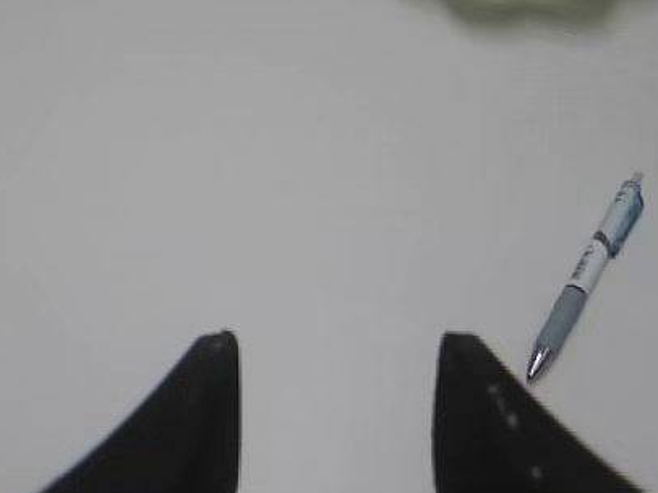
> Find which of point (158, 336) and point (530, 146) lies farther from the camera.
I'd go with point (530, 146).
> Is the pen at pixel (587, 274) or point (652, 90) the nearer one?
The pen at pixel (587, 274) is closer to the camera.
> Depth to point (495, 128), please. (in inches)
19.0 inches from the camera.
